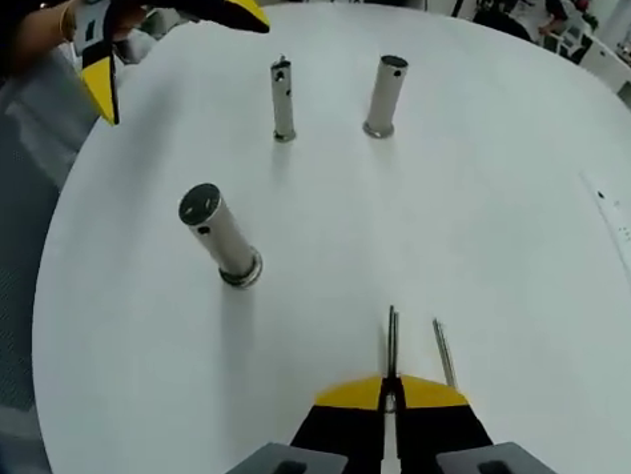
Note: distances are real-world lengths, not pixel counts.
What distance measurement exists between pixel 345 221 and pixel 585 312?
0.197 metres

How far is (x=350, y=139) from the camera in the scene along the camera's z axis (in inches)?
8.20

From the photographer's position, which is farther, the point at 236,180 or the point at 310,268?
the point at 236,180

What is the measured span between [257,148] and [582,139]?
1.318ft

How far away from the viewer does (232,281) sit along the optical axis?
154mm

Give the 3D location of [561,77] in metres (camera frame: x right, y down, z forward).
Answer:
(0.458, -0.338, 0.331)

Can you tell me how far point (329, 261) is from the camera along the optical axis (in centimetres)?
16.2

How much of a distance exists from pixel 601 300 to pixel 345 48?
0.381 m

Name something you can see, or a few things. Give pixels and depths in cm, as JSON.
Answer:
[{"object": "thin cotter pin", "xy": [390, 340], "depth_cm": 13.9}]

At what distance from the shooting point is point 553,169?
200mm

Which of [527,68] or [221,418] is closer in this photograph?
[221,418]

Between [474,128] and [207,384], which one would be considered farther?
[474,128]

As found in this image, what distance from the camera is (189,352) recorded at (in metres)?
0.140

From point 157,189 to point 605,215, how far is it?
0.421 metres

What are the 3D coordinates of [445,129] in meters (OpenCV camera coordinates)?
(0.110, -0.097, 0.217)

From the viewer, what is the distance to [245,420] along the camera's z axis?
12.3cm

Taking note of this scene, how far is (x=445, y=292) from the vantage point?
0.150 metres

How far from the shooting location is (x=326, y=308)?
5.90 inches
